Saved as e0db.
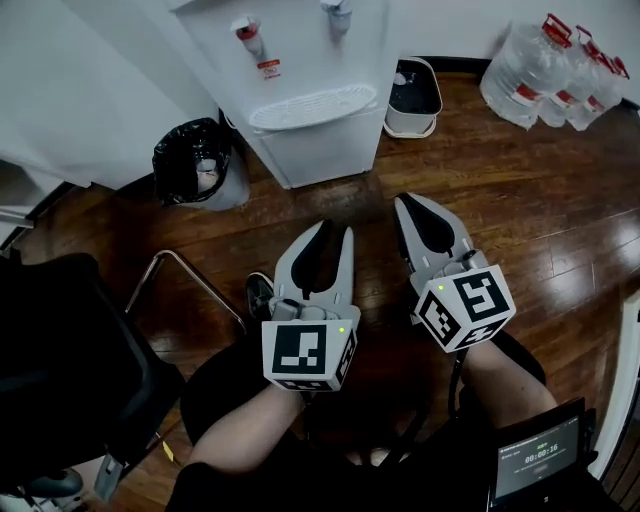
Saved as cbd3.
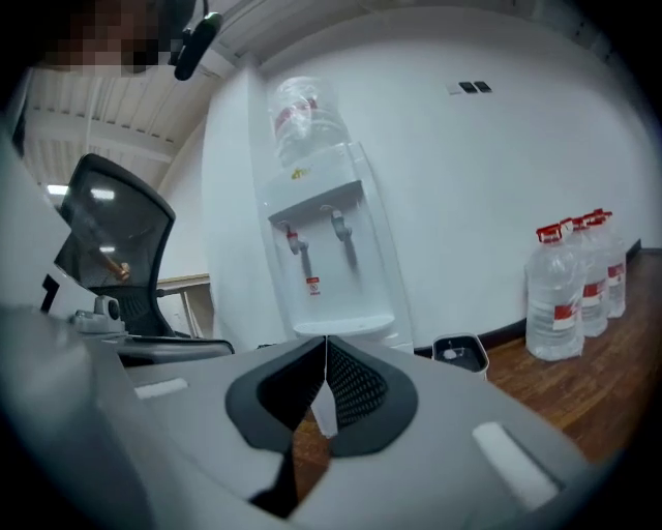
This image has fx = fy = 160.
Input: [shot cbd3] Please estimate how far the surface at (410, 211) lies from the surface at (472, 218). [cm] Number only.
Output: 28.4
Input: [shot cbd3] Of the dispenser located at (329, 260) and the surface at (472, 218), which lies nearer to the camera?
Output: dispenser located at (329, 260)
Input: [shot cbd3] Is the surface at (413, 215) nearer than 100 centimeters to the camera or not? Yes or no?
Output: Yes
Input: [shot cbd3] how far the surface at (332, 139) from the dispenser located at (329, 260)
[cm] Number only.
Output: 34.6
